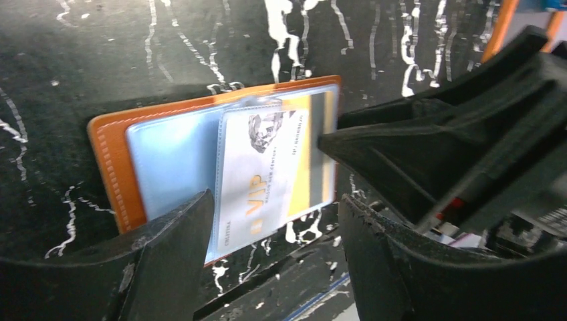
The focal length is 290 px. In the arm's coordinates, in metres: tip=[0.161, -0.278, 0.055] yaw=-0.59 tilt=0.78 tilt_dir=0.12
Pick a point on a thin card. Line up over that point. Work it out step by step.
Thin card: at (265, 135)
Going straight down, the gripper lands at: (252, 182)
Offset right in the picture ≈ 0.008 m
Offset up in the picture ≈ 0.028 m
Picture right, in the arm's axes = (cos(yaw), sin(yaw)) = (cos(-0.59), sin(-0.59)) = (0.831, -0.556)
Picture up, in the arm's axes = (-sin(yaw), cos(yaw)) = (0.556, 0.831)
Move = offset right × picture right + offset up × picture up = 0.008 × (0.831, -0.556) + 0.028 × (0.556, 0.831) = (0.022, 0.019) m
Goal = tip + move = (0.161, -0.278) + (0.022, 0.019) = (0.183, -0.259) m
Distance to move = √(0.022² + 0.019²) = 0.029 m
Lined up already (within 0.02 m)? 0.029 ≥ 0.02, so no
